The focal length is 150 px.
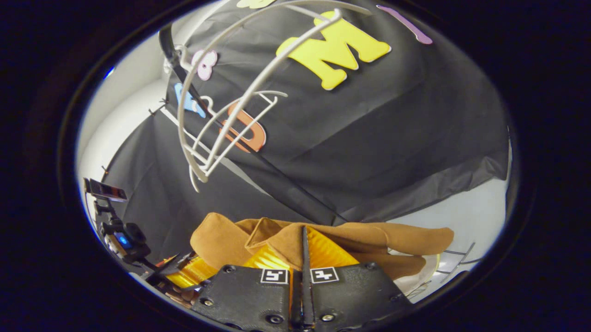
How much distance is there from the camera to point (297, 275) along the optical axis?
70 millimetres

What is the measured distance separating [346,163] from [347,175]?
9.5 cm

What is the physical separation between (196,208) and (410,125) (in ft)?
4.358

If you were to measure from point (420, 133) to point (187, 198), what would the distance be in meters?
1.393

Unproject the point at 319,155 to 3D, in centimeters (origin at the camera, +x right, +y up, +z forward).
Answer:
(11.6, 8.3, 73.6)

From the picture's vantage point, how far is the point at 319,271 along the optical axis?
65 mm

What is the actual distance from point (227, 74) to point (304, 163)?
26.59 inches

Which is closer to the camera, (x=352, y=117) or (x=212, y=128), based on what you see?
(x=352, y=117)

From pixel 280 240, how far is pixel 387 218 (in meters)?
1.251

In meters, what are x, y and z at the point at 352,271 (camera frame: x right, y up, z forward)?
(0.032, -0.065, 0.060)

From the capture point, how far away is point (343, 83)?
447 millimetres

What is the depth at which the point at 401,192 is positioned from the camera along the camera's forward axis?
31.24 inches

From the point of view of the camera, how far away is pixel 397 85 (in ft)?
1.230

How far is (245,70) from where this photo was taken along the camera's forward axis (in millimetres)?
487

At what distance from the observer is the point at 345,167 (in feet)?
2.452

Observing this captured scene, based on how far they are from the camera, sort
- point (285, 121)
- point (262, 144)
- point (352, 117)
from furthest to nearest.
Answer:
1. point (262, 144)
2. point (285, 121)
3. point (352, 117)

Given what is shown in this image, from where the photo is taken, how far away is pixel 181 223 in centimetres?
82.9

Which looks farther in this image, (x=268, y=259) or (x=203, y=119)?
(x=203, y=119)

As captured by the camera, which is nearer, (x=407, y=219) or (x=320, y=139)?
(x=320, y=139)

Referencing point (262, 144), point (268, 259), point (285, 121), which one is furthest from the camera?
point (262, 144)

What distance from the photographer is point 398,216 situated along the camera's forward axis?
3.041 feet

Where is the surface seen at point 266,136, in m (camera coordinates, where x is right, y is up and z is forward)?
(-0.156, 0.194, 0.741)

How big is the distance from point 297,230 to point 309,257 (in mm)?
41
